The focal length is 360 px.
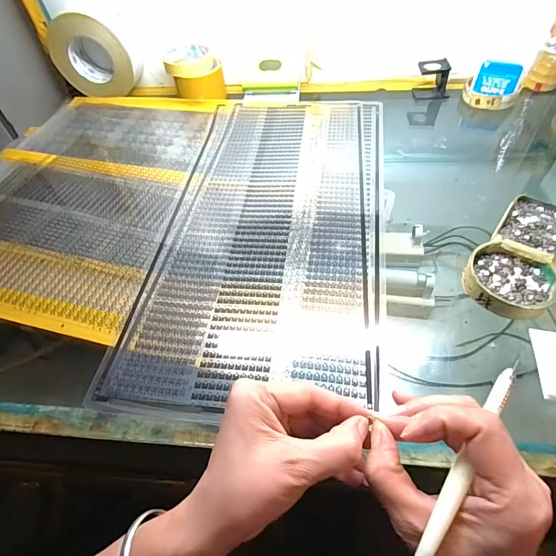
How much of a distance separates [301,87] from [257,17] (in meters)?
0.162

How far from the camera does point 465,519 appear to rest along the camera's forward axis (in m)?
0.175

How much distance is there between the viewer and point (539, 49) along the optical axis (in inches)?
23.11

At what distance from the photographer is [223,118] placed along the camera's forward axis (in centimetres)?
60.4

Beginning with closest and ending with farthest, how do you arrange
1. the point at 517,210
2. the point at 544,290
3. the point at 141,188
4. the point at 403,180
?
the point at 544,290
the point at 517,210
the point at 141,188
the point at 403,180

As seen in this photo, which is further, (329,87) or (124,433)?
(329,87)

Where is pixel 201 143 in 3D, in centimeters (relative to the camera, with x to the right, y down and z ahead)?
(-12.3, -21.5, 57.0)

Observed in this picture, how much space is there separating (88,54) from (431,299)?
2.478 feet

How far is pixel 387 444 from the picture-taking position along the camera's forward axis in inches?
7.96

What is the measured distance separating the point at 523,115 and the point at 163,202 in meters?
0.658

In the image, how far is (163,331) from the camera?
0.356 metres

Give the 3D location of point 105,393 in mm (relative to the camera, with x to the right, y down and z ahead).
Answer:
(-154, 104, 319)

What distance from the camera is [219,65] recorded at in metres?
0.632

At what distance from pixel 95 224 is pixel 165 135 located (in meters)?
0.214

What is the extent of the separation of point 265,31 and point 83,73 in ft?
1.153

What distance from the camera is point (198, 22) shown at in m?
0.670

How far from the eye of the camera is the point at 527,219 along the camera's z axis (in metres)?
0.410

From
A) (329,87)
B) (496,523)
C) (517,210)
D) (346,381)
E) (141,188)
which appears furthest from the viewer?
(329,87)

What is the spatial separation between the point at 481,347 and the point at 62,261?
22.41 inches

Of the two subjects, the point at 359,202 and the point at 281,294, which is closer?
the point at 281,294

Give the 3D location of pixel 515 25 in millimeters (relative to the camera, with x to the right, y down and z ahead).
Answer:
(401, -427, 604)

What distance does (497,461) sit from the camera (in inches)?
6.59

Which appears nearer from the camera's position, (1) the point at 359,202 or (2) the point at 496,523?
(2) the point at 496,523
